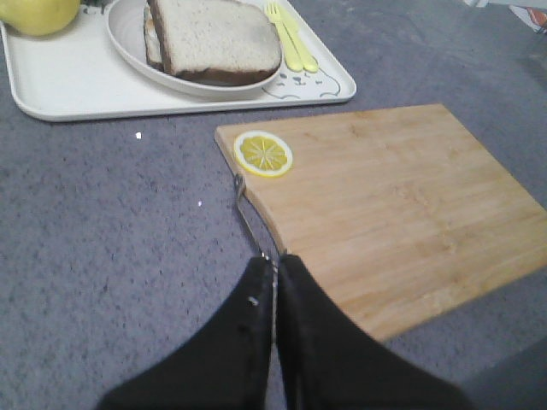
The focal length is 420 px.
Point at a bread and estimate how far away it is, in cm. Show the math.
Location: (214, 40)
Endpoints: (159, 42), (279, 42)
Apparent span = 279 - 159 = 120 px
Physical span ≈ 13.8 cm
Depth = focal length * physical span / apparent span = 420 * 13.8 / 120 = 48.3 cm
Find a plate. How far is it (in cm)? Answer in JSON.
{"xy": [124, 14], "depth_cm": 50.6}
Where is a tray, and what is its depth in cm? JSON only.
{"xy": [69, 76], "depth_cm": 40.8}
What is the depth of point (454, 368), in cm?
32.6
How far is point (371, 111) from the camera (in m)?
0.50
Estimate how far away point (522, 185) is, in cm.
52.4
